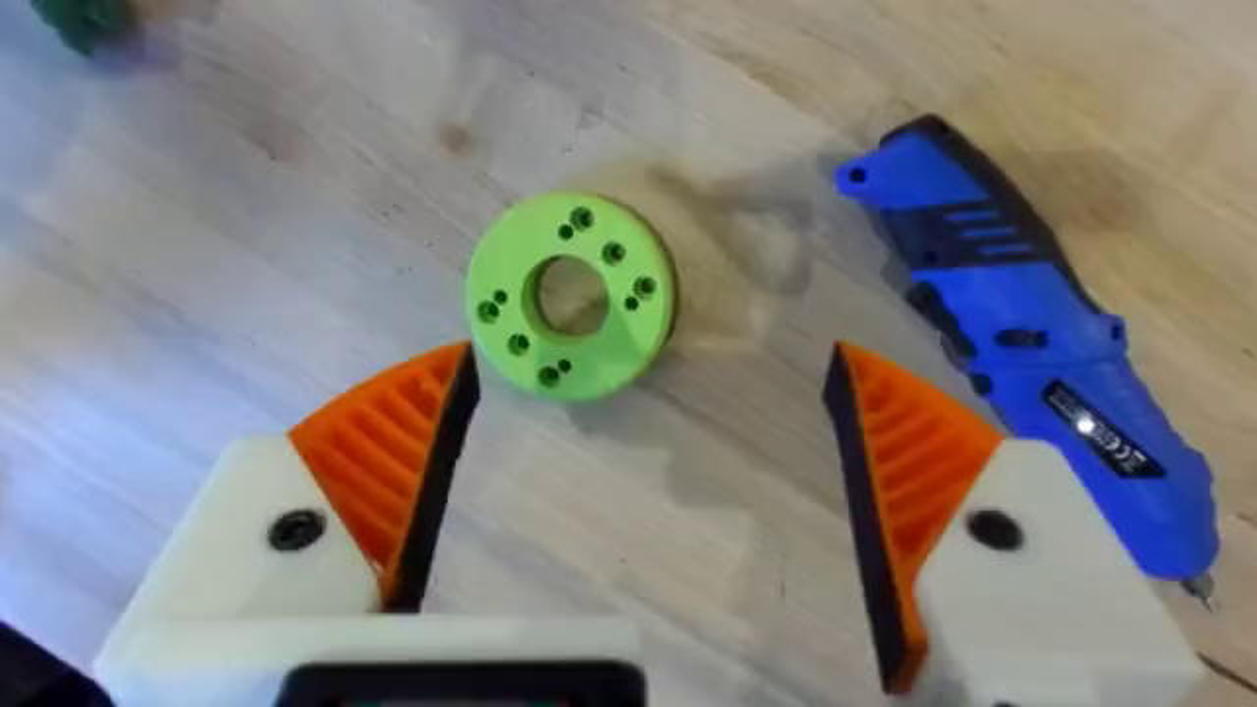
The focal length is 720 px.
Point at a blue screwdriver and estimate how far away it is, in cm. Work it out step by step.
Location: (1022, 376)
Edge pixels: (880, 145), (1212, 558)
Size in the image = √((1212 - 880)² + (558 - 145)²) = 530 px
Actual size ≈ 18.5 cm
Depth = focal length · actual size / size in the image = 720 · 18.5 / 530 = 25.1 cm
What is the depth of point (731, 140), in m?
0.303
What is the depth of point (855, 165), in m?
0.271
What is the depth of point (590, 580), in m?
0.348
